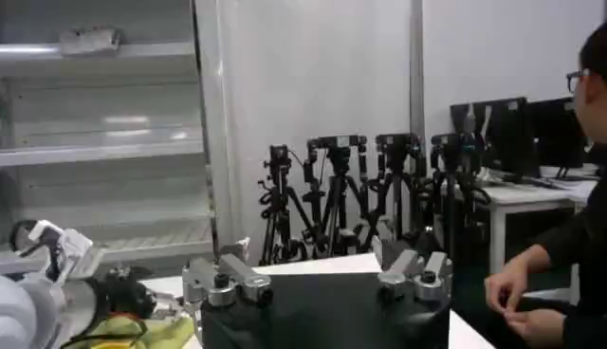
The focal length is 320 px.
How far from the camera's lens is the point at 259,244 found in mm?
1698

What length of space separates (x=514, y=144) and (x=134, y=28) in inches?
71.38

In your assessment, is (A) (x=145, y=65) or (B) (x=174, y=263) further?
(B) (x=174, y=263)

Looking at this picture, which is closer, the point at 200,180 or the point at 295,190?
the point at 200,180

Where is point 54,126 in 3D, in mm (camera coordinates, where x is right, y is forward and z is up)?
(-1133, 1391, 241)

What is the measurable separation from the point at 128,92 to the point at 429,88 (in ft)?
5.212

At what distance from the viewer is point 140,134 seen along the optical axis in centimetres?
145.8

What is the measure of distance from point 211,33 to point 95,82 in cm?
57.4

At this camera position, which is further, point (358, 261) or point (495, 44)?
point (495, 44)

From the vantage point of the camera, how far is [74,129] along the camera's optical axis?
1407 mm

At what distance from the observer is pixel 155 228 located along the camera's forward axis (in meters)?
1.351

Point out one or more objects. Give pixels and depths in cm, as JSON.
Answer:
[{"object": "white wall", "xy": [313, 85], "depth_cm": 171.3}]

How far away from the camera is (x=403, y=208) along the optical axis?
1.444 metres

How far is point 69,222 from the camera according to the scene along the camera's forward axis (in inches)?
55.68

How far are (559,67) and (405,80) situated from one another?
1.051 m

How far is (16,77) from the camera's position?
4.213ft

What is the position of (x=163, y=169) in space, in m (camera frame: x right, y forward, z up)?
(-0.669, 1.456, 0.052)

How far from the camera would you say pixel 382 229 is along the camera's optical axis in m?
1.558
